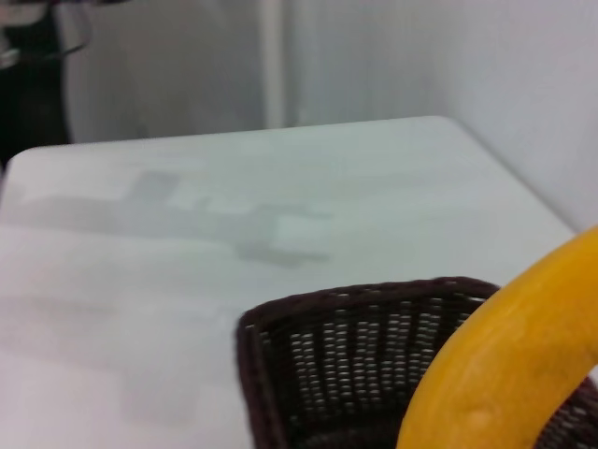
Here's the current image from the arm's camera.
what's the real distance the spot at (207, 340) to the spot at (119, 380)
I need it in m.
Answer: 0.075 metres
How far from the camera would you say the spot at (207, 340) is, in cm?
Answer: 47.4 centimetres
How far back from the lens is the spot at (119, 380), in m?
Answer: 0.435 metres
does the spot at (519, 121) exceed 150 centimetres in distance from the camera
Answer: No
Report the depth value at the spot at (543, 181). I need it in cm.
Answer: 69.6 centimetres
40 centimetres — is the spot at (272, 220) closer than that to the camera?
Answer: No
